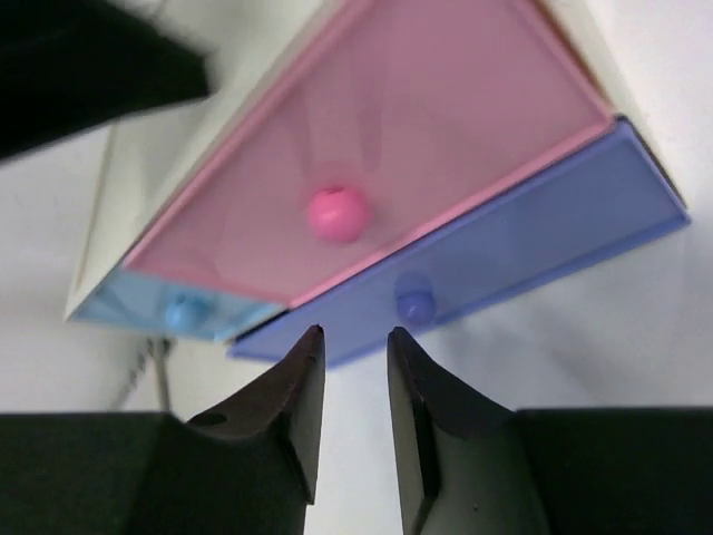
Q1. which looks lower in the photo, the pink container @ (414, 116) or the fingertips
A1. the fingertips

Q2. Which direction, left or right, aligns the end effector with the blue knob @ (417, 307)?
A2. right

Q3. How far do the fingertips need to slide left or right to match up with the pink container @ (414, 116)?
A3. 1.6 cm right

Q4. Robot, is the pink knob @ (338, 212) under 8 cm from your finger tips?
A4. yes

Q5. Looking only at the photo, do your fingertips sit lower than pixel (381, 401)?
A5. no

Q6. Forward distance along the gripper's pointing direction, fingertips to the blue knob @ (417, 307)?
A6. 3.9 cm

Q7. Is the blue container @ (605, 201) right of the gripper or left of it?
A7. right

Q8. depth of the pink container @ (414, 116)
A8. 11.3 cm

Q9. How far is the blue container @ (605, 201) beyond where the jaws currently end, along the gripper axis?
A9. 3.6 cm

